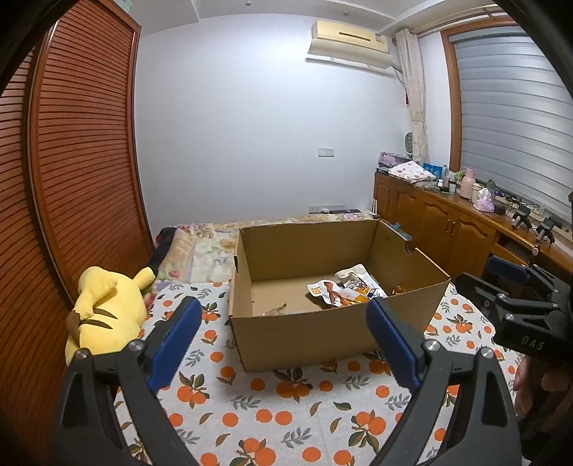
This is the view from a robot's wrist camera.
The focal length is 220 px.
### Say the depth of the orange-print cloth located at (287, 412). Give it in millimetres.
212mm.

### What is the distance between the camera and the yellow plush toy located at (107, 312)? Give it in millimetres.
421mm.

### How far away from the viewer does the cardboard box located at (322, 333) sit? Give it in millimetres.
242mm.

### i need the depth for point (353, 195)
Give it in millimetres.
2328mm.

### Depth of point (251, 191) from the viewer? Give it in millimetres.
2123mm.

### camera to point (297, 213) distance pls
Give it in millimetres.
2320mm.

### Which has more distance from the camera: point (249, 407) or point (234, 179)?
Point (234, 179).

